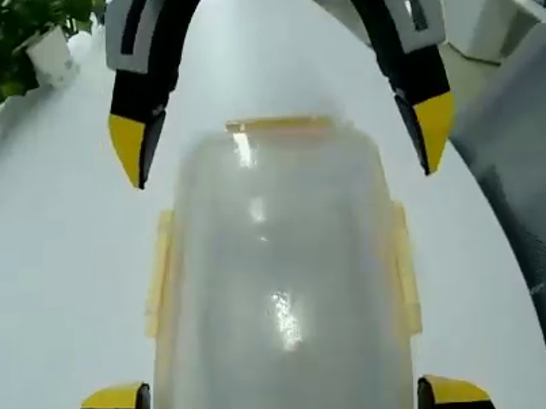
Looking at this photo, what's the depth of pixel <443, 217>?
Answer:
0.205 meters.
Using depth, how far is pixel <278, 309> from pixel <138, 270>?
Answer:
0.112 meters.
Does the camera see pixel <278, 309> from a shorter distance than pixel <117, 115>?
Answer:
No.
Straight-line distance, pixel <259, 335> to pixel <117, 115>?
Answer:
0.153 meters.
Which is further into the scene, pixel <98, 268> or pixel <369, 389>?
Answer:
Pixel <98, 268>.
